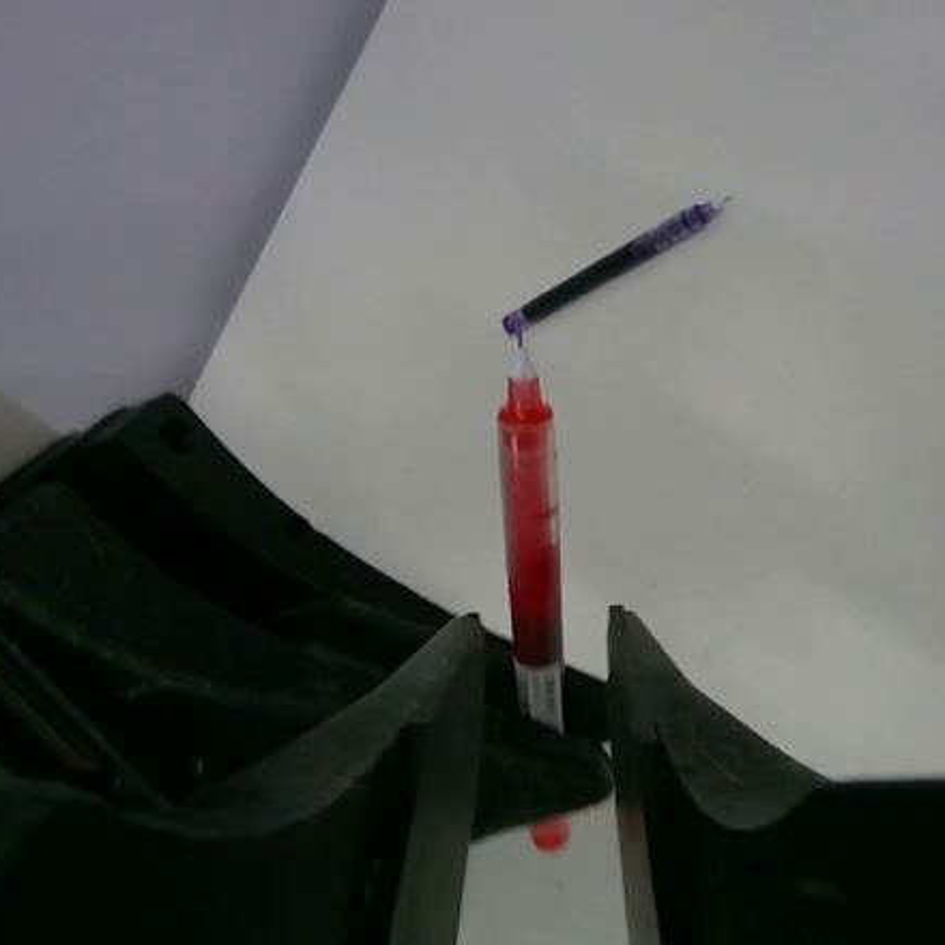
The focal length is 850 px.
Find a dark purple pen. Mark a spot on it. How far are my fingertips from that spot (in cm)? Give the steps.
Where the fingertips would meet: pixel (545, 631), depth: about 14.9 cm
Dark purple pen: pixel (696, 215), depth: about 35.2 cm
Forward = object depth - fingertip depth = 35.2 - 14.9 = 20.3 cm
Right of the fingertips: about 5.6 cm
Down from the fingertips: about -14.6 cm
Total distance = sqrt(forward^2 + right^2 + down^2) = sqrt(20.3^2 + 5.6^2 + (-14.6)^2) = 25.6 cm
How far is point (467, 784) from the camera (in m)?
0.12
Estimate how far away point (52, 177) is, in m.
0.52
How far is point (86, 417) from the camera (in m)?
0.59
